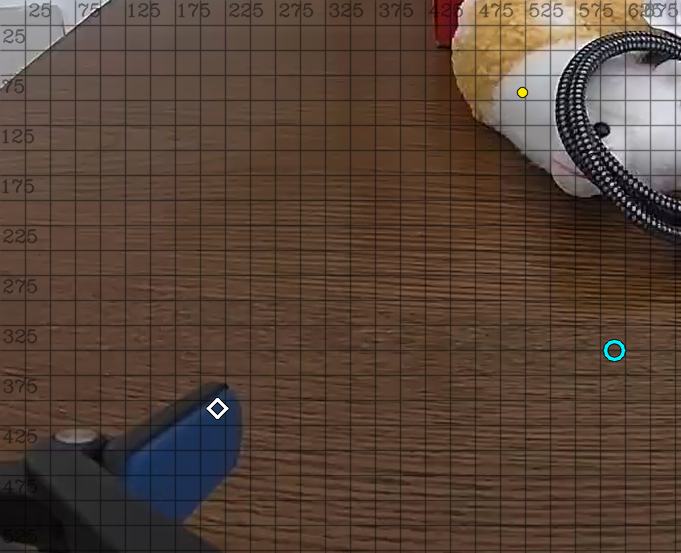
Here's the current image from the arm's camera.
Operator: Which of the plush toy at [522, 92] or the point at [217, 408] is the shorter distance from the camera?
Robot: point at [217, 408]
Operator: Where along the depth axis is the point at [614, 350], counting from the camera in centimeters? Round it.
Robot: 22
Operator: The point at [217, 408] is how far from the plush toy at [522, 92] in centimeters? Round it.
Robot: 20
